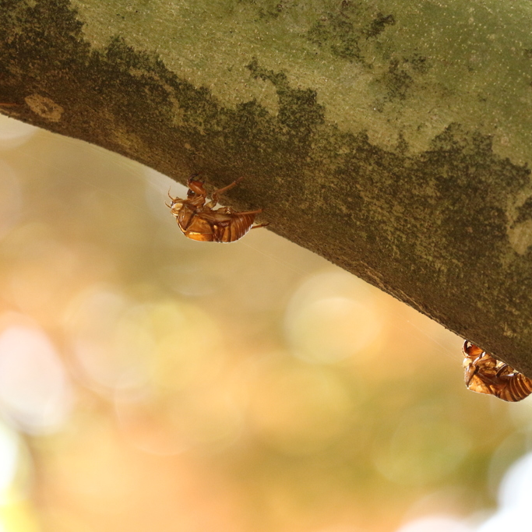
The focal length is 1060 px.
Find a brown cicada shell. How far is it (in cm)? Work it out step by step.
Position in the image: (210, 217)
Edge pixels: (170, 202), (263, 227)
Size in pixels = √((263 - 170)² + (227 - 202)²) = 96 px
Actual size ≈ 2.8 cm
Depth = focal length × actual size / size in pixels = 1060 × 2.8 / 96 = 30.9 cm
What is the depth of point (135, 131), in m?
0.279
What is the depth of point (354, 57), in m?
0.260
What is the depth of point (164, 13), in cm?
27.0
